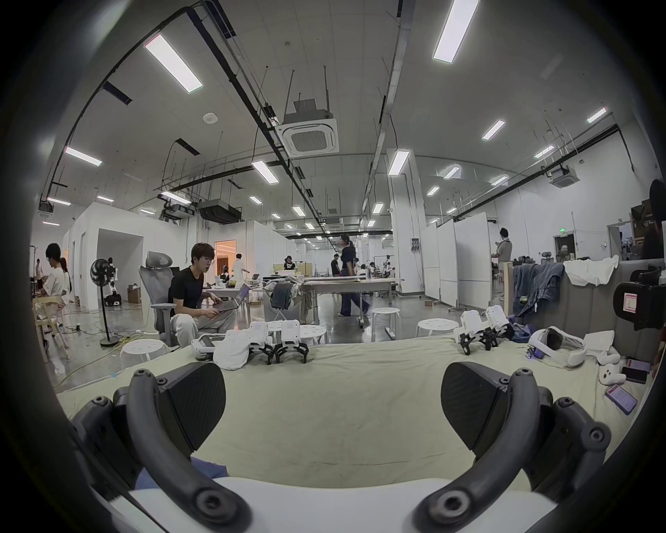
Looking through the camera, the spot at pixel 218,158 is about 542.3 centimetres away.
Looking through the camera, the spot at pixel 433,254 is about 460.7 centimetres away.
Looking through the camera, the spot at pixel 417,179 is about 590.3 centimetres away.
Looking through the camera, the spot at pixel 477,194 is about 657.4 centimetres away.
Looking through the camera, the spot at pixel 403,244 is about 594.6 centimetres away.
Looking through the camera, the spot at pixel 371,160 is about 626.8 centimetres away.
